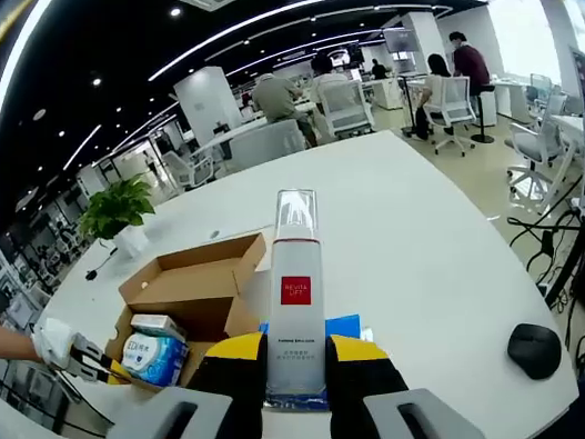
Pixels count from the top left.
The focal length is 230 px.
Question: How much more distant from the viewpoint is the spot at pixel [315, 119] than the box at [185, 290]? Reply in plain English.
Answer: About 102.1 inches.

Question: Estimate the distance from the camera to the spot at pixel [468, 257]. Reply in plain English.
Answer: Roughly 12.6 inches from the viewpoint.

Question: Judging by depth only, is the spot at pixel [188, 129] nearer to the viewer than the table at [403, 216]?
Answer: nope

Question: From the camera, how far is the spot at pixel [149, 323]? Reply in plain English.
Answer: It's 13.8 inches away.

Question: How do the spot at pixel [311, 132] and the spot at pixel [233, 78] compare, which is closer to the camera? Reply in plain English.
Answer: The spot at pixel [311, 132] is closest.

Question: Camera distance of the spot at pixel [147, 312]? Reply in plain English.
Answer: Approximately 14.9 inches.

